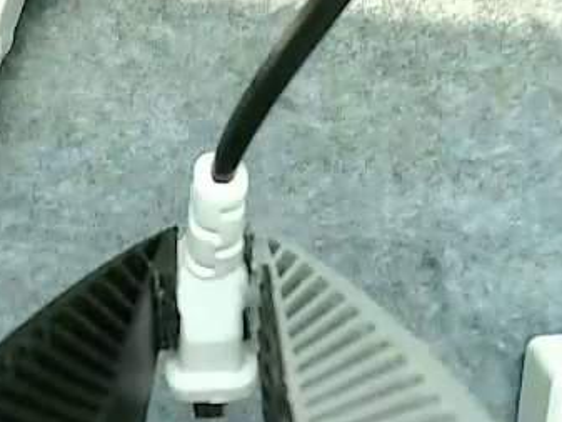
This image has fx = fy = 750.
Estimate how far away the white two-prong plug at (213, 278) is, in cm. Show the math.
Real size ≈ 1.2 cm
Edge pixels: (177, 278), (249, 278)
Apparent size = 249 - 177 = 72 px
Distance = focal length * real size / apparent size = 750 * 1.2 / 72 = 12.5 cm
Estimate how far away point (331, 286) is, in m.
0.115
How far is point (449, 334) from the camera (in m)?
0.214
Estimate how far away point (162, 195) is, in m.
0.199
